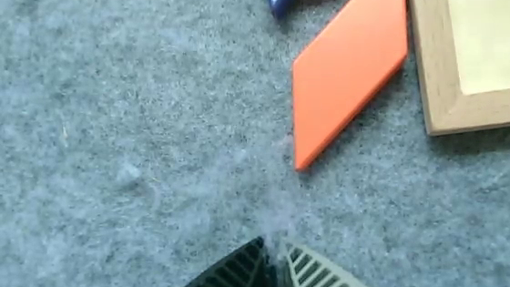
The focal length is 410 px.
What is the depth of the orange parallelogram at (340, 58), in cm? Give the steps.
Real size ~ 2.6 cm
Opposite edges: (315, 36), (377, 91)
Apparent size = sqrt((377 - 315)**2 + (91 - 36)**2) = 83 px
Depth = focal length * real size / apparent size = 410 * 2.6 / 83 = 12.8 cm
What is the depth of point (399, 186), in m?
0.13
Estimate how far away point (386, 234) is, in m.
0.13
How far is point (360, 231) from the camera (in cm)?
13.2
